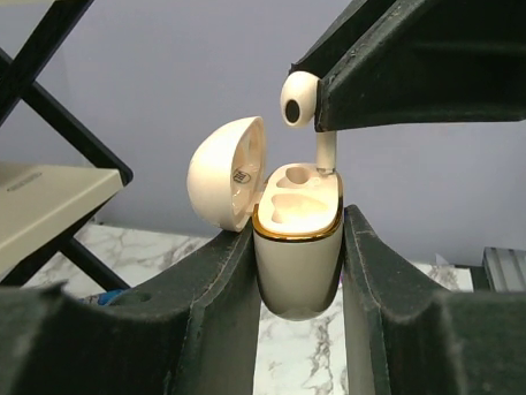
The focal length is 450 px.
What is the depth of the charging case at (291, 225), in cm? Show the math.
Physical size ≈ 5.0 cm
Endpoints: (219, 128), (336, 286)
Size in pixels = √((336 − 219)² + (286 − 128)²) = 197 px
Distance from the camera = focal length × physical size / size in pixels = 450 × 5.0 / 197 = 11.4 cm
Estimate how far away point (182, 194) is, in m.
0.83
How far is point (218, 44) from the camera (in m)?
0.71
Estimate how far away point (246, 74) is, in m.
0.72
